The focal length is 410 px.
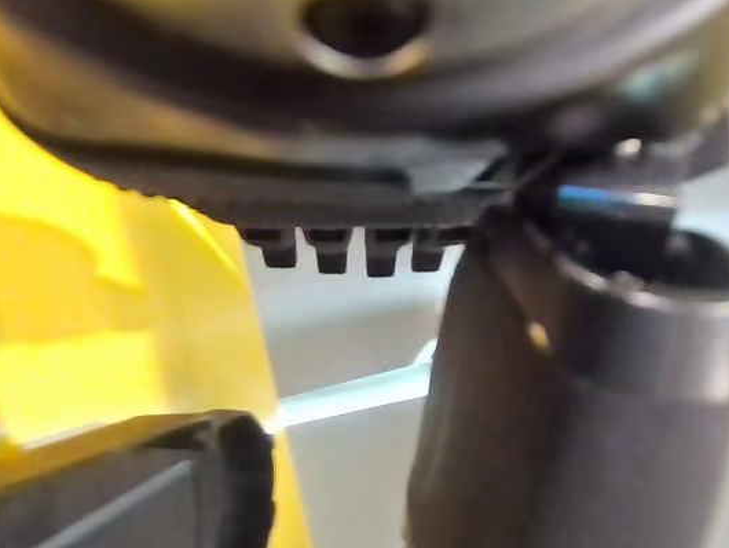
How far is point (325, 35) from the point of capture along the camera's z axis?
0.047 metres

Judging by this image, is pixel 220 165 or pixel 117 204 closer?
pixel 220 165

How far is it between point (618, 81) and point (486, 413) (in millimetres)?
43

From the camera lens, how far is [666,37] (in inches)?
1.73

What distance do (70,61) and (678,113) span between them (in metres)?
0.072

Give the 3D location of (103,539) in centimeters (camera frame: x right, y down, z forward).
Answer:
(-9.4, 9.5, 14.2)

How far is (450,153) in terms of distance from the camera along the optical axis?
5.5 centimetres

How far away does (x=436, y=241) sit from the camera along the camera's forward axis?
0.114 metres

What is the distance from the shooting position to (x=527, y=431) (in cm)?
5.0

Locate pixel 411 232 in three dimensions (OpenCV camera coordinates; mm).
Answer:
(13, -11, 110)

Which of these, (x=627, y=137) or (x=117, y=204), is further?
(x=117, y=204)

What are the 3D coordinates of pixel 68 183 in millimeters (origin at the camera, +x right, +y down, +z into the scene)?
(-155, -47, 217)

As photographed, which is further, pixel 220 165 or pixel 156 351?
pixel 156 351

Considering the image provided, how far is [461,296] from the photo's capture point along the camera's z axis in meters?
0.063

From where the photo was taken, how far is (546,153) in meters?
0.056

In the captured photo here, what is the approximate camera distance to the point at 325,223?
8.8 cm

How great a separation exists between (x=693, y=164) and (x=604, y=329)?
0.094 feet

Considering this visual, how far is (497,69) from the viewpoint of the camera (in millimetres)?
47

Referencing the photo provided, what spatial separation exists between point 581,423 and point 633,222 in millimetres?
26

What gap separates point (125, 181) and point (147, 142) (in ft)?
0.040
